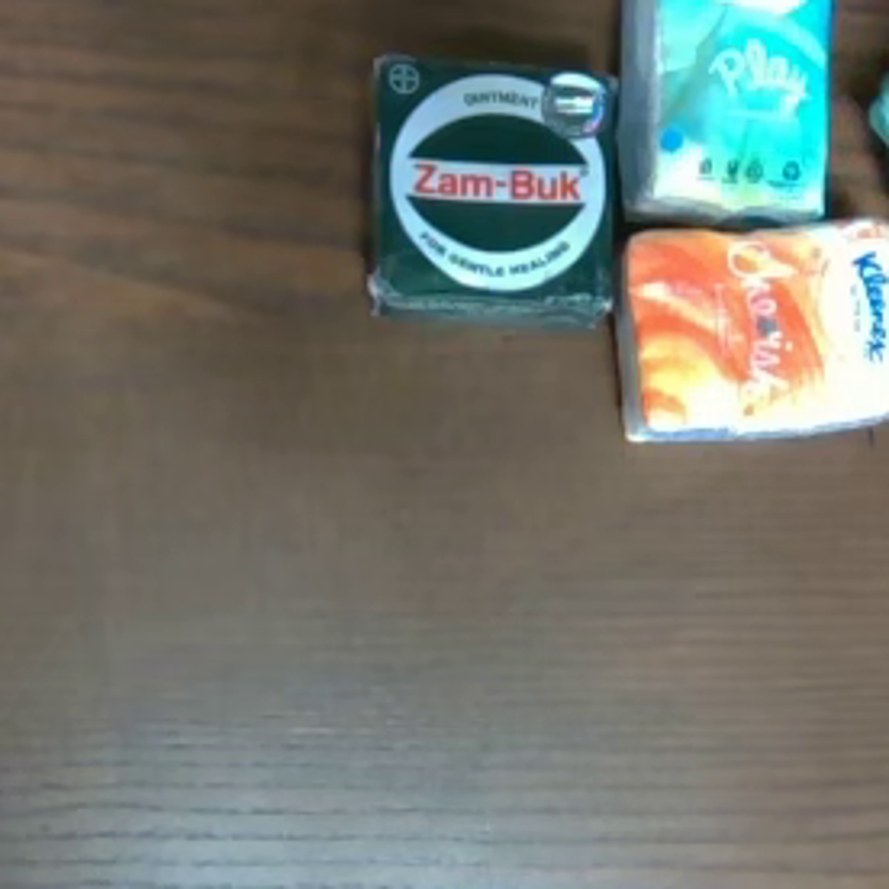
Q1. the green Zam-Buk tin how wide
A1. Measured across, the green Zam-Buk tin comes to 0.061 m.

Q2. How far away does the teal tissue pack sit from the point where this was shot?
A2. The distance between the lens and the teal tissue pack is 0.267 m.

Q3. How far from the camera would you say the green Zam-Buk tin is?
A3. Measured from the camera, the green Zam-Buk tin is 0.269 m away.

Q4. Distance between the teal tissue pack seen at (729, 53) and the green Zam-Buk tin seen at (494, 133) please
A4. The teal tissue pack seen at (729, 53) and the green Zam-Buk tin seen at (494, 133) are 0.064 m apart.

